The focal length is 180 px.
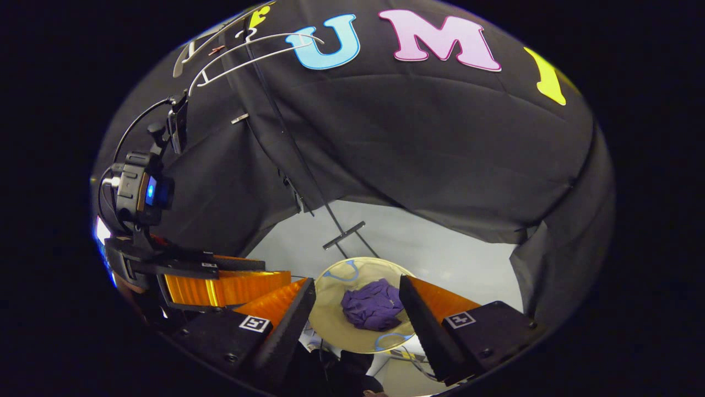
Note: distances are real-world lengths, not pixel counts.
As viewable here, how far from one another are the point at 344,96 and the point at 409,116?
0.900 feet

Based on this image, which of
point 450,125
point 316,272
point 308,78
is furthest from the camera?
point 316,272

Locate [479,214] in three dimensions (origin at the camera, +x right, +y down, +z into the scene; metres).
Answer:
(0.604, 0.061, 0.696)

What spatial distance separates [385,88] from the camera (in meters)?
0.49

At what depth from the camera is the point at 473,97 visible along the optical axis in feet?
1.15

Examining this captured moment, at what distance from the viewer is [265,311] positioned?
0.268ft

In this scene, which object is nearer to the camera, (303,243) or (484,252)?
(484,252)

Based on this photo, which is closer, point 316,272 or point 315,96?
point 315,96

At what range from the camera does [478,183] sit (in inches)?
23.15

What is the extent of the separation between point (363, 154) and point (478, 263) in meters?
0.82

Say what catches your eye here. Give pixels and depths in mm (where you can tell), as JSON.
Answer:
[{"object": "garment", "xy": [373, 303], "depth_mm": 507}, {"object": "hamper", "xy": [330, 320]}]

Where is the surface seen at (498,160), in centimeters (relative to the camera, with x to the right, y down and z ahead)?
(52.5, -17.6, 46.3)

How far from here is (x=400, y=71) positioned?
40.4cm

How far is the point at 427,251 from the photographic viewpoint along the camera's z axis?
79.9 cm

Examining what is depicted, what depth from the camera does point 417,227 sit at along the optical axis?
915 millimetres

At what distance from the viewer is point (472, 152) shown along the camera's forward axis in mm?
510

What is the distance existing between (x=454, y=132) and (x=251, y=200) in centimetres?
123.8

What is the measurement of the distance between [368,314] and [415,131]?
29.74 inches
